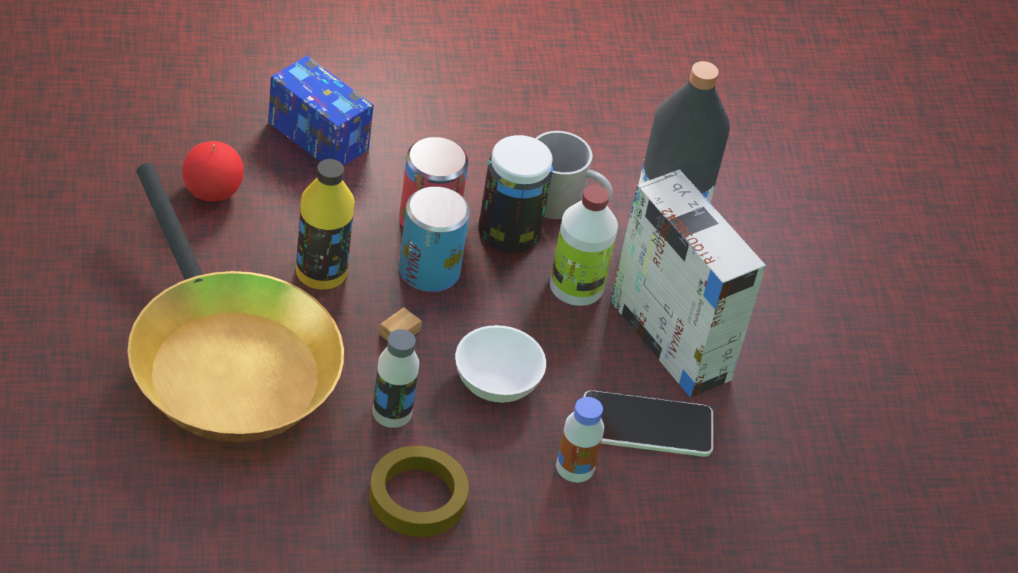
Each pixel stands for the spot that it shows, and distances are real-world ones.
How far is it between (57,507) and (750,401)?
798mm

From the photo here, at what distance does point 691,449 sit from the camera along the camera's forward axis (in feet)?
8.298

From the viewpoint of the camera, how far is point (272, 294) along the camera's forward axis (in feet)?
8.470

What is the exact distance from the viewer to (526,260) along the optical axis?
271.0 cm

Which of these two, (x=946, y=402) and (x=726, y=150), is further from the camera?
(x=726, y=150)

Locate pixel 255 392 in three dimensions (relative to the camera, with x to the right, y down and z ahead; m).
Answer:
(-0.285, 0.119, 2.513)

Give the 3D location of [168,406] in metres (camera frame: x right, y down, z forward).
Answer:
(-0.378, 0.134, 2.484)

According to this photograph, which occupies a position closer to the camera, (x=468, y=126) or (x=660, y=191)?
(x=660, y=191)

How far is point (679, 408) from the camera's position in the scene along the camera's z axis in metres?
2.568

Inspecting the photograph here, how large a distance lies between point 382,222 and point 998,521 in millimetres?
811

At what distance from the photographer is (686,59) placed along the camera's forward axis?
118.09 inches

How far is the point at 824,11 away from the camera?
3.105 meters

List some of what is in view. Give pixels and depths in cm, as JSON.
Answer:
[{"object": "block", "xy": [400, 322], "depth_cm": 259.0}, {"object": "jar", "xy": [515, 194], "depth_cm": 263.5}]

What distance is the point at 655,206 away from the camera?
2518 millimetres

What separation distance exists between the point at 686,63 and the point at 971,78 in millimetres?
395

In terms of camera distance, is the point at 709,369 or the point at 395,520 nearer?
the point at 395,520

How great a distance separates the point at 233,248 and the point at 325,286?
0.410ft

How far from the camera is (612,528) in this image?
8.037ft
